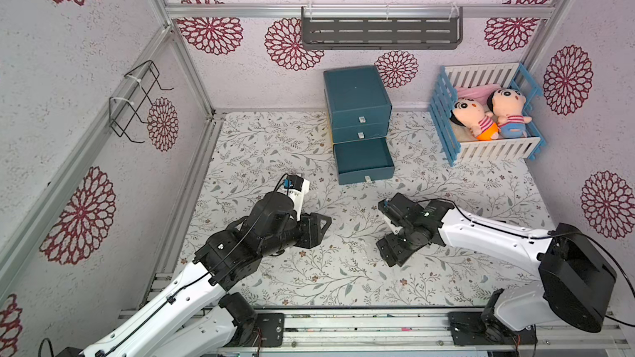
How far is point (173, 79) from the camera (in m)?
1.037
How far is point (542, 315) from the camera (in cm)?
53.9
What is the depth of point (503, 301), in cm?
62.8
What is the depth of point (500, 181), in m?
1.034
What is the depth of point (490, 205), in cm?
97.8
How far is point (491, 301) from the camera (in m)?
0.700
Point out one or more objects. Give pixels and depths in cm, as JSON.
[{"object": "plush doll orange shorts", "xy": [483, 124], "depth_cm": 104.2}, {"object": "blue white toy crib", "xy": [483, 111], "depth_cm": 105.8}, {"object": "pink crib blanket", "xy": [482, 92], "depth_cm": 114.8}, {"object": "plush doll blue shorts", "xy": [506, 104], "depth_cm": 104.2}]
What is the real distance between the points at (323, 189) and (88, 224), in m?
0.599
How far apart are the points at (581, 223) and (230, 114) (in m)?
1.237
